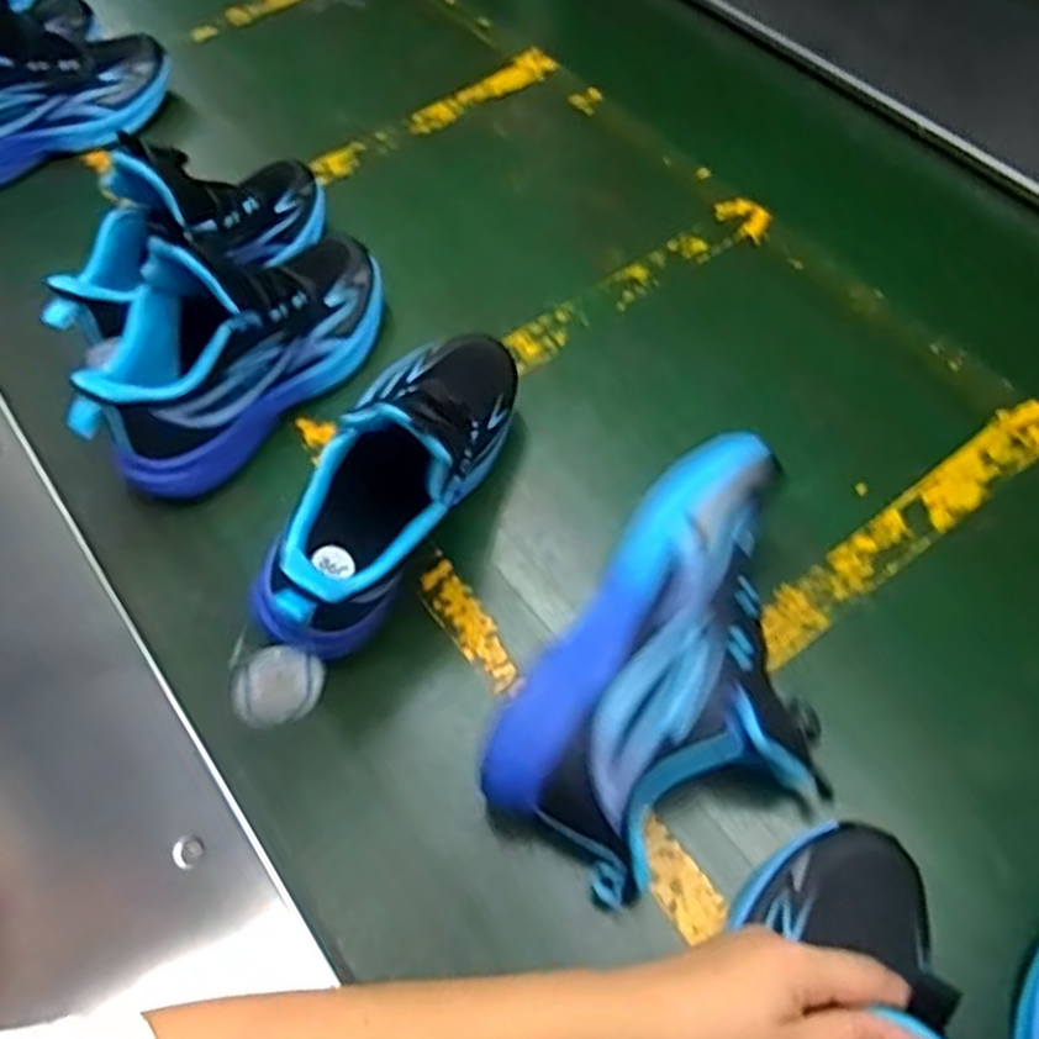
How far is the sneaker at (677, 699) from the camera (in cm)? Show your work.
Edges: (754, 434), (608, 908)
True span across the view ≈ 28.6 cm
Apparent span = √((754 - 608)² + (908 - 434)²) = 496 px
Focal length ≈ 890 px
Depth = focal length · true span / apparent span = 890 · 28.6 / 496 = 51.3 cm
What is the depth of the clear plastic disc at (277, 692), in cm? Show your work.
Edges: (229, 687), (324, 687)
True span across the view ≈ 5.3 cm
Apparent span = 324 - 229 = 95 px
Depth = focal length · true span / apparent span = 890 · 5.3 / 95 = 49.7 cm
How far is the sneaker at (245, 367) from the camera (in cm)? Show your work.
Edges: (77, 369), (359, 369)
True span across the view ≈ 20.8 cm
Apparent span = 359 - 77 = 282 px
Depth = focal length · true span / apparent span = 890 · 20.8 / 282 = 65.6 cm
